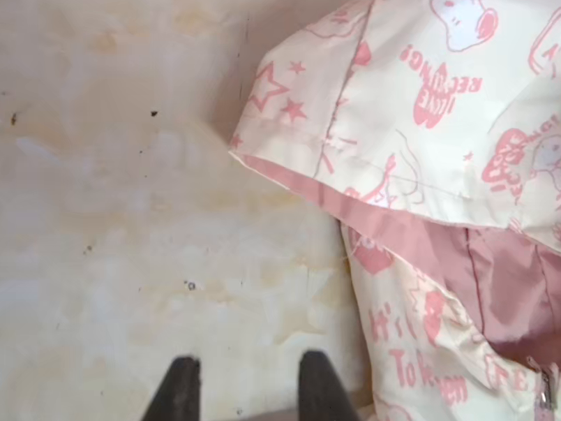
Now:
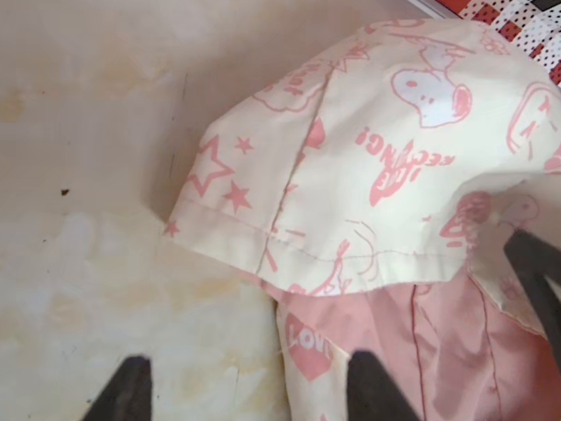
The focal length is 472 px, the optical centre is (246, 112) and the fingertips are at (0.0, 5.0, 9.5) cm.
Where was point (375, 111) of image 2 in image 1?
[416, 30]
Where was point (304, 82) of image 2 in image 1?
[349, 13]
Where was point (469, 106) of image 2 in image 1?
[493, 29]
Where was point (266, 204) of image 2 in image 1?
[320, 115]
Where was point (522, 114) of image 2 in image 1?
[547, 37]
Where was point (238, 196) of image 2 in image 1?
[294, 109]
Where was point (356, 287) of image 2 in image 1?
[403, 204]
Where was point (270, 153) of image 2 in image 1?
[321, 73]
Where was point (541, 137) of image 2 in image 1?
out of view
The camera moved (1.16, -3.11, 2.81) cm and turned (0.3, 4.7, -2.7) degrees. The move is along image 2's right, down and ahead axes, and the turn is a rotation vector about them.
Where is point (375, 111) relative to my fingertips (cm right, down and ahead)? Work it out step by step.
Same point in image 1: (416, 30)
Lens distortion: small, but non-square pixels can throw off triangulation
Depth ≈ 19.9 cm
Right of the camera = (x - centre x) · depth / focal length = (375 - 246) · 19.9 / 472 = 5.4 cm
Down from the camera = (y - centre y) · depth / focal length = (111 - 112) · 19.9 / 472 = 0.0 cm
From the fingertips = (right, down, depth) - fingertips = (5.4, 0.0, 19.9) - (0.0, 5.0, 9.5) = (5.4, -5.0, 10.4) cm
Would the fingertips close on that exact spot? no
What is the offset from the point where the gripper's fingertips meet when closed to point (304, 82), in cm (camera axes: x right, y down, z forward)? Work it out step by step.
Same point in image 1: (349, 13)
Lens distortion: small, but non-square pixels can throw off triangulation
Depth ≈ 21.1 cm
Right of the camera = (x - centre x) · depth / focal length = (304 - 246) · 21.1 / 472 = 2.6 cm
Down from the camera = (y - centre y) · depth / focal length = (82 - 112) · 21.1 / 472 = -1.3 cm
From the fingertips = (right, down, depth) - fingertips = (2.6, -1.3, 21.1) - (0.0, 5.0, 9.5) = (2.6, -6.3, 11.6) cm
Would the fingertips close on that exact spot? no
